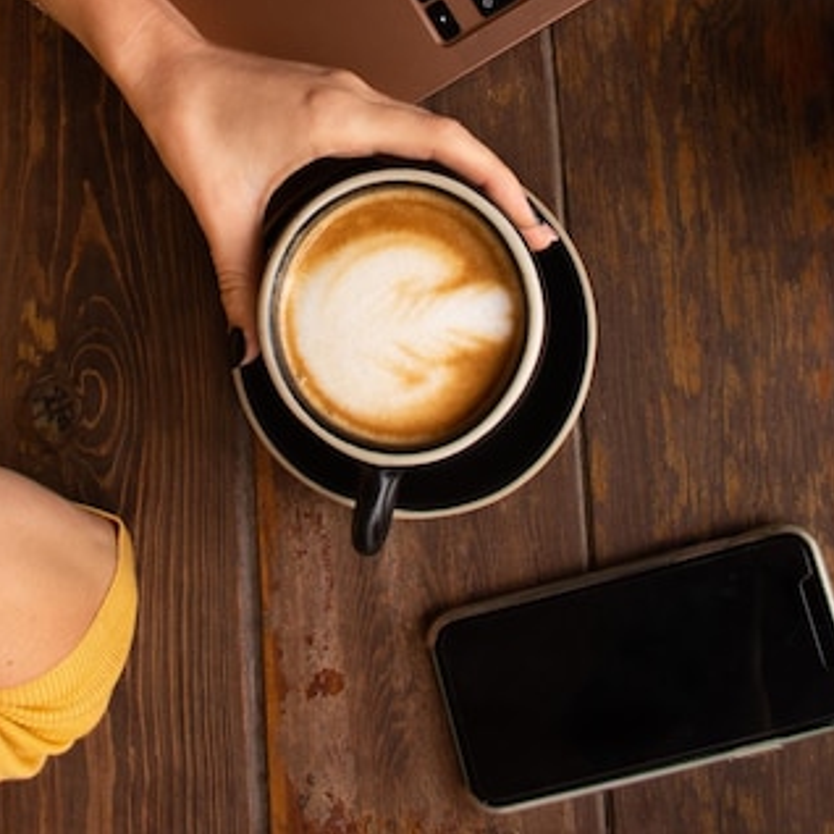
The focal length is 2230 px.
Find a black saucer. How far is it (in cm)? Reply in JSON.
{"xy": [486, 455], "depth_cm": 84.1}
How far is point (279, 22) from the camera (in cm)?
89.3
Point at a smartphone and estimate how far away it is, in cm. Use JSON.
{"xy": [646, 670], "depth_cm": 83.9}
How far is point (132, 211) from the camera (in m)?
0.90
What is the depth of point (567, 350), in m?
0.84
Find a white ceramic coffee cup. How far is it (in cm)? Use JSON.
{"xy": [399, 323], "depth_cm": 80.3}
